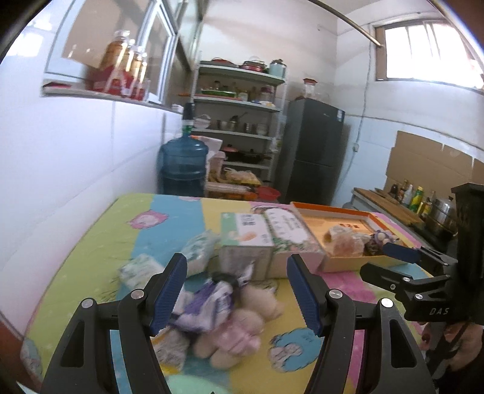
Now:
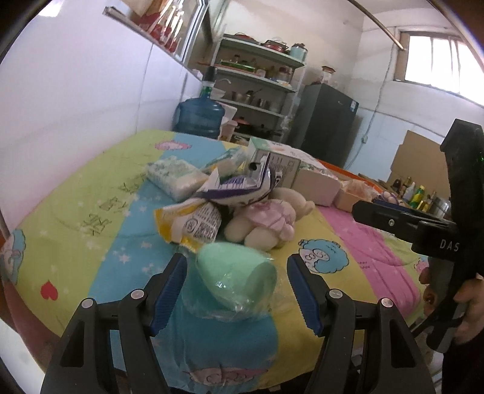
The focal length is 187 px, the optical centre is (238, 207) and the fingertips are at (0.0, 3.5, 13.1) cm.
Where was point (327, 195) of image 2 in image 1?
[311, 263]
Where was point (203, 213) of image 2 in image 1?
[170, 342]
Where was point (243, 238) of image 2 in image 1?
[209, 356]
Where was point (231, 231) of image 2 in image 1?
[198, 348]
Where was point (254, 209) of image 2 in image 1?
[218, 329]
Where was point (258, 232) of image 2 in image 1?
[221, 354]
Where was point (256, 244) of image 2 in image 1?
[219, 364]
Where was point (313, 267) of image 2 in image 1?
[282, 366]
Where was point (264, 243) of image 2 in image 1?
[226, 363]
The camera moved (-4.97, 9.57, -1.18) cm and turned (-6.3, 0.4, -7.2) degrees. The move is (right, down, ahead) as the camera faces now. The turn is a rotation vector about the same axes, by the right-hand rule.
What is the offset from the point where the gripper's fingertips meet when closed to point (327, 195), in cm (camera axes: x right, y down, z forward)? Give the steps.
In image 1: (311, 263)
Lens distortion: too large to triangulate
Depth by eye ≈ 28.4 cm
Right of the camera ≈ 14.6 cm
Down from the camera ≈ -2.0 cm
From the fingertips = (right, down, depth) − fingertips = (14.6, -2.0, 28.4) − (0.0, 3.5, 13.1) = (14.6, -5.5, 15.3) cm
If I closed now, would that point be between the fingertips? no
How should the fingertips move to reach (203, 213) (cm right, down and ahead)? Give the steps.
In image 1: (170, 342)
Lens distortion: too large to triangulate
Depth by eye ≈ 15.4 cm
Right of the camera = (x − centre x) × depth / focal length = (203 − 238) × 15.4 / 187 = -2.9 cm
Down from the camera = (y − centre y) × depth / focal length = (213 − 207) × 15.4 / 187 = 0.5 cm
From the fingertips = (right, down, depth) − fingertips = (-2.9, 0.5, 15.4) − (0.0, 3.5, 13.1) = (-2.9, -3.0, 2.3) cm
If I closed now, would that point be between the fingertips? no
